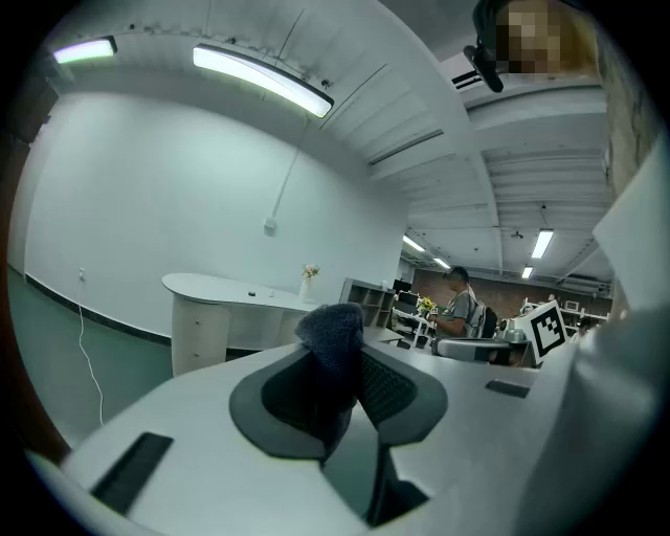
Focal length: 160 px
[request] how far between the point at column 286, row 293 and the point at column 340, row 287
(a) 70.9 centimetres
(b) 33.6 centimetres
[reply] (a) 70.9 centimetres
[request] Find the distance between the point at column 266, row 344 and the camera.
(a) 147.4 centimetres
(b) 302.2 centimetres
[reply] (a) 147.4 centimetres
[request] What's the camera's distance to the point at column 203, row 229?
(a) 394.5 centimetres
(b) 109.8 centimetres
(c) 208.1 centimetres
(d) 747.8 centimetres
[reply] (b) 109.8 centimetres
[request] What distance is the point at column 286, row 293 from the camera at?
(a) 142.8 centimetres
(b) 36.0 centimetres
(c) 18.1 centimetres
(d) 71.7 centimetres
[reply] (a) 142.8 centimetres
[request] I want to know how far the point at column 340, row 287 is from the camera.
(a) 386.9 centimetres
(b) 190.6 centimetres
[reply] (b) 190.6 centimetres
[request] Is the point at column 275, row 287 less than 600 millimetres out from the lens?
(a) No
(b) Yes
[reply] (a) No
